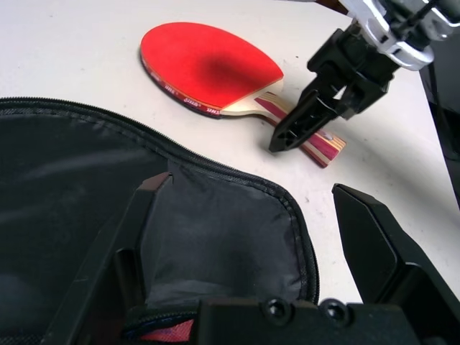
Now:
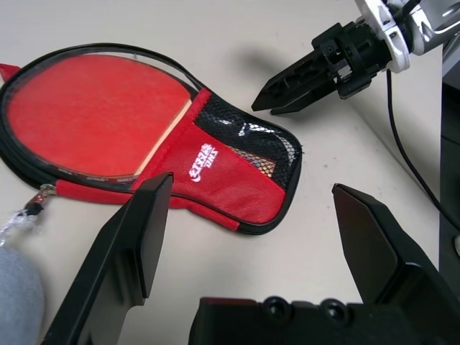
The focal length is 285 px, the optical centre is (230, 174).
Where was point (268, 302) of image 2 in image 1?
on the gripper
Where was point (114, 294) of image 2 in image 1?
on the gripper
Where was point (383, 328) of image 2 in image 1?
on the gripper
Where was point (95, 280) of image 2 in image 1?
on the gripper
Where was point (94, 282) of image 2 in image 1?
on the gripper
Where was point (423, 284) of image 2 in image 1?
on the gripper
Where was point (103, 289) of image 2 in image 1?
on the gripper
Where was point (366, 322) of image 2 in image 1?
on the gripper
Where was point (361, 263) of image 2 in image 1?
on the gripper
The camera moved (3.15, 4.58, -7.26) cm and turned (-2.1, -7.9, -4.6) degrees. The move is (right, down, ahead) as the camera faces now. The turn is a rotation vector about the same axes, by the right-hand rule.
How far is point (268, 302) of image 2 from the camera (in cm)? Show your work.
In image 1: it moves with the camera, so can't triangulate
Depth by eye ≈ 6.1 cm
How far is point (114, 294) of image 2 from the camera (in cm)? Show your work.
In image 1: it moves with the camera, so can't triangulate
Depth by eye ≈ 7.6 cm
